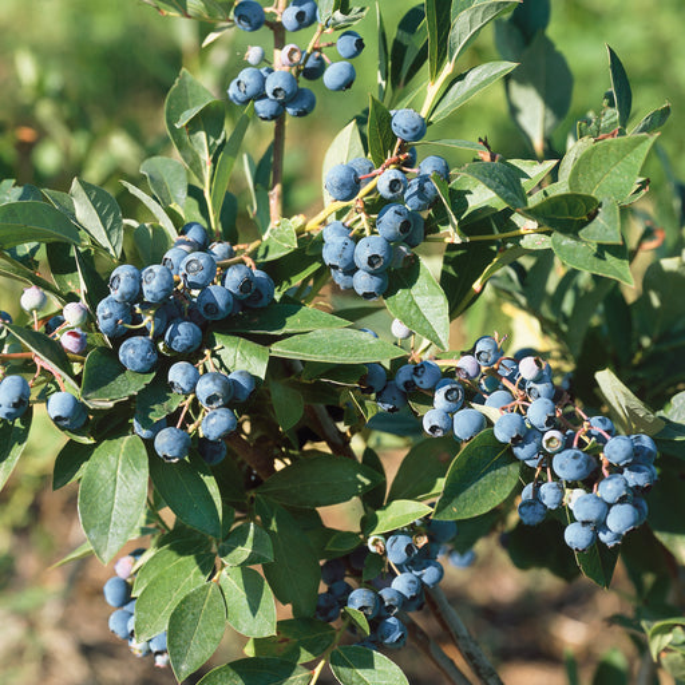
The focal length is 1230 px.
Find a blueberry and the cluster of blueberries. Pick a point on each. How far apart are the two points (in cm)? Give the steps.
Blueberry: pixel (113, 317), depth ≈ 47.4 cm
Cluster of blueberries: pixel (534, 438), depth ≈ 50.6 cm
Offset across the image ≈ 17.5 cm
Depth offset = 50.6 - 47.4 = 3.2 cm
Total distance = √(offset across the image² + depth offset²) = √(17.5² + 3.2²) = 17.8 cm
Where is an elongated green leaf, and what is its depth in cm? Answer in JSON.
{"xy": [336, 347], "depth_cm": 48.5}
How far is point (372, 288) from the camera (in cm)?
50.0
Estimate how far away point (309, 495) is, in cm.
54.5
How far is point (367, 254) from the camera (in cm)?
48.7
